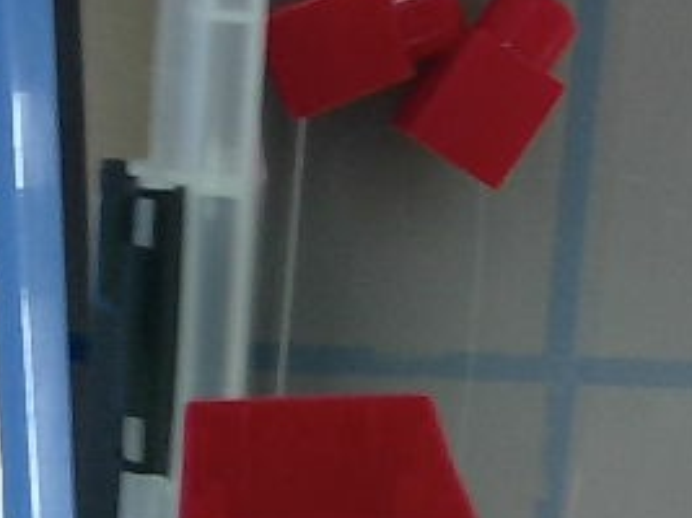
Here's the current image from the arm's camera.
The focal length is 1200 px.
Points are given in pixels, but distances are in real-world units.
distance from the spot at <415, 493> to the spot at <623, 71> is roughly 27.7 cm
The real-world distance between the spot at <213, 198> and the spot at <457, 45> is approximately 15.8 cm.
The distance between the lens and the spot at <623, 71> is 38.6 cm.
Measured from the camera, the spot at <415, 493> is 13.5 cm away.
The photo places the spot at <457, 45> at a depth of 34.7 cm.
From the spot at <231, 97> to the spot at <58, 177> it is 14.6 cm.
